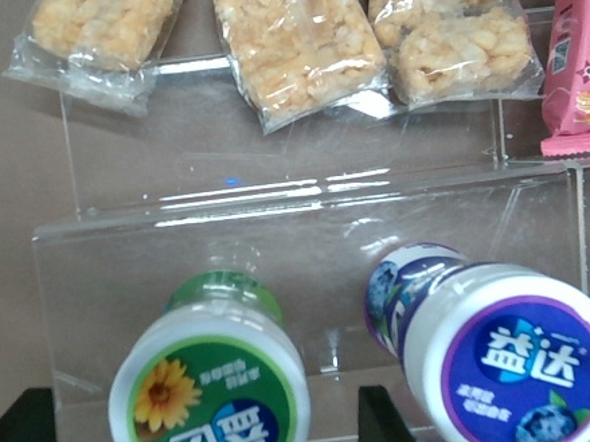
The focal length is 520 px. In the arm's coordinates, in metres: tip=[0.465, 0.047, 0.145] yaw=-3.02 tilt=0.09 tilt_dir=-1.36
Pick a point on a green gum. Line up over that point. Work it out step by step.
Green gum: pixel (207, 403)
Going straight down, the gripper lands at: (211, 392)
Error right in the picture: about 0.000 m
Error up in the picture: about 0.003 m
Picture right, in the arm's axes = (cos(yaw), sin(yaw)) = (cos(-3.02), sin(-3.02)) = (-0.993, -0.121)
Picture up, in the arm's axes = (-sin(yaw), cos(yaw)) = (0.121, -0.993)
Move = error right * picture right + error up * picture up = 0.000 * (-0.993, -0.121) + 0.003 * (0.121, -0.993) = (0.000, -0.003) m
Goal = tip + move = (0.465, 0.047) + (0.000, -0.003) = (0.465, 0.044) m
Distance to move = sqrt(0.000^2 + (-0.003)^2) = 0.003 m
Lined up already (within 0.02 m)? 0.003 < 0.02, so yes
